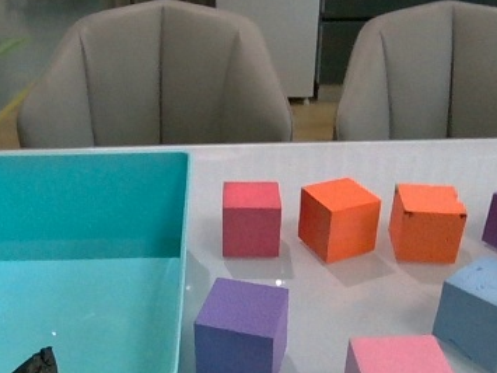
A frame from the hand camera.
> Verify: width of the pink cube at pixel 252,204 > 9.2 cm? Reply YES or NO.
NO
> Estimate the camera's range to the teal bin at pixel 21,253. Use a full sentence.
Measured from the camera, the teal bin at pixel 21,253 is 58.9 cm away.
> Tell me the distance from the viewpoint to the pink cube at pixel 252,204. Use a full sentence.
The distance between the camera and the pink cube at pixel 252,204 comes out to 55.3 cm.
